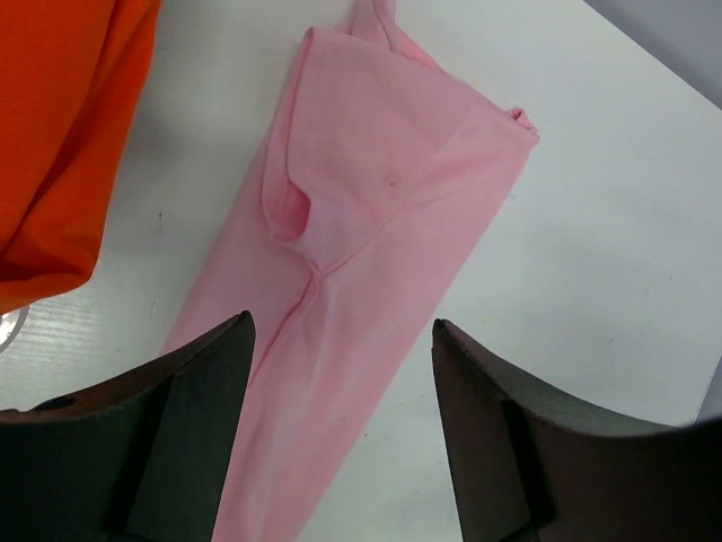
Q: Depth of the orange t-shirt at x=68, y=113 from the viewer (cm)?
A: approx. 14.5 centimeters
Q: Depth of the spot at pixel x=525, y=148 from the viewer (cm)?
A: approx. 39.5 centimeters
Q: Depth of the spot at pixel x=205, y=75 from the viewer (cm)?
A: approx. 26.7 centimeters
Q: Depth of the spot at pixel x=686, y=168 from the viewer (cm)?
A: approx. 51.4 centimeters
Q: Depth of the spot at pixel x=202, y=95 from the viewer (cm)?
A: approx. 26.9 centimeters
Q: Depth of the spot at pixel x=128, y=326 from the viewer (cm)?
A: approx. 28.3 centimeters
